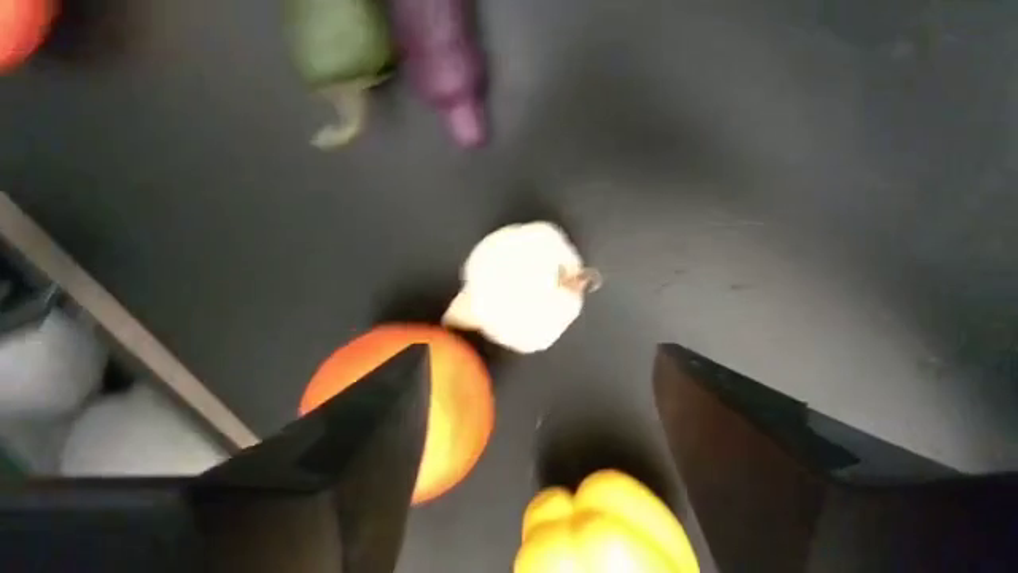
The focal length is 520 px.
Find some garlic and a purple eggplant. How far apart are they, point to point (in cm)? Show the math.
Garlic: pixel (528, 280), depth ≈ 18.5 cm
Purple eggplant: pixel (442, 61), depth ≈ 17.3 cm
Difference in the image plane ≈ 7.9 cm
Depth difference = 18.5 − 17.3 = 1.2 cm
Straight-line distance = √(difference in the image plane² + depth difference²) = √(7.9² + 1.2²) = 8.0 cm
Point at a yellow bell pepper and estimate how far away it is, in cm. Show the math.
Location: (606, 530)
Edge pixels: (524, 521), (678, 521)
Size in pixels = 678 − 524 = 154 px
Real size ≈ 6.5 cm
Depth = focal length × real size ÷ size in pixels = 520 × 6.5 ÷ 154 = 21.9 cm
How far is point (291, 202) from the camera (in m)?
0.232
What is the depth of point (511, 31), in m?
0.193
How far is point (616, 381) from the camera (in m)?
0.234
